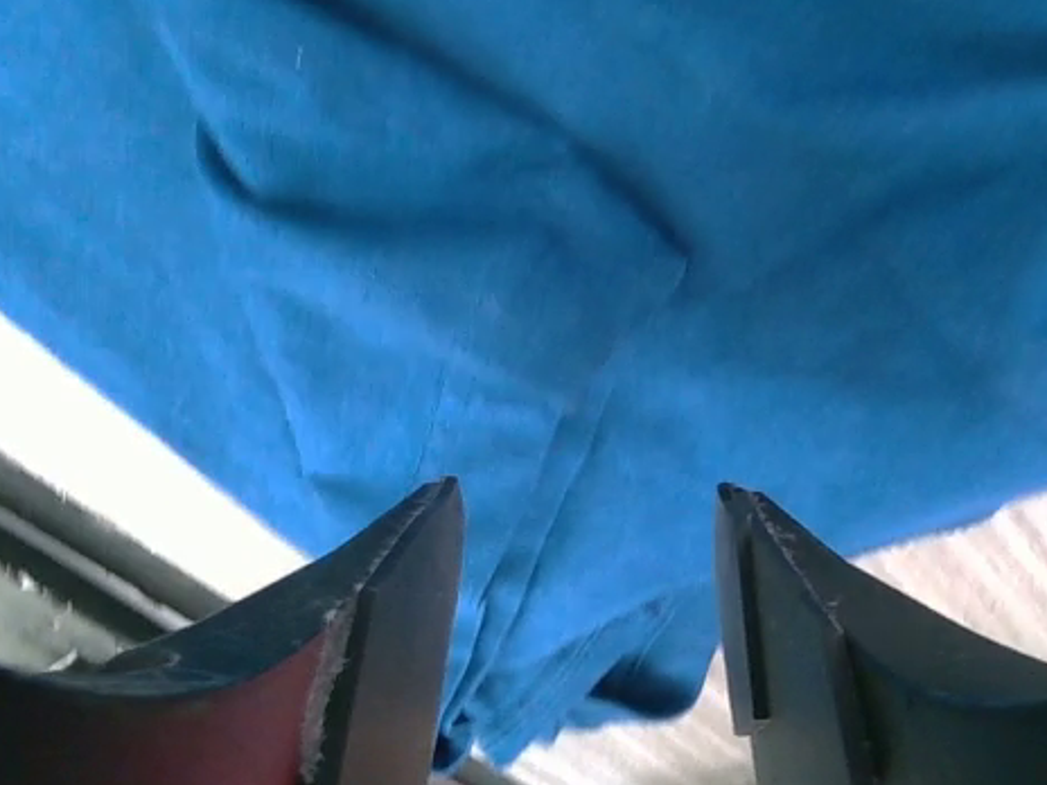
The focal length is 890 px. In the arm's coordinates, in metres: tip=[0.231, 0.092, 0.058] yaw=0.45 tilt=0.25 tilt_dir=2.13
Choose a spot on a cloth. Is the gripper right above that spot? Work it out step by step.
Cloth: at (876, 192)
Where the gripper would land: (597, 391)
Offset right in the image ~ 0.043 m
Offset up in the image ~ 0.050 m
Image right, in the arm's axes = (cos(yaw), sin(yaw)) = (cos(0.45), sin(0.45)) = (0.900, 0.435)
Image up, in the arm's axes = (-sin(yaw), cos(yaw)) = (-0.435, 0.900)
Move = offset right * image right + offset up * image up = 0.043 * (0.900, 0.435) + 0.050 * (-0.435, 0.900) = (0.017, 0.064) m
Goal = tip + move = (0.231, 0.092) + (0.017, 0.064) = (0.248, 0.156) m
Distance to move = sqrt(0.017**2 + 0.064**2) = 0.066 m
Lined up (within 0.02 m)? 0.066 >= 0.02, so no
